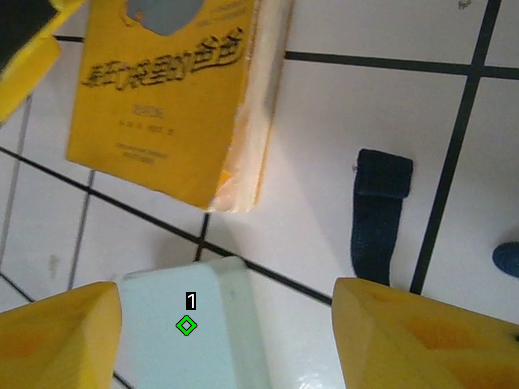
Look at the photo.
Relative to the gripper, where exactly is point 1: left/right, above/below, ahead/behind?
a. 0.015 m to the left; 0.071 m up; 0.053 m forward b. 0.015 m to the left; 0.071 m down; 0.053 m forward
b.
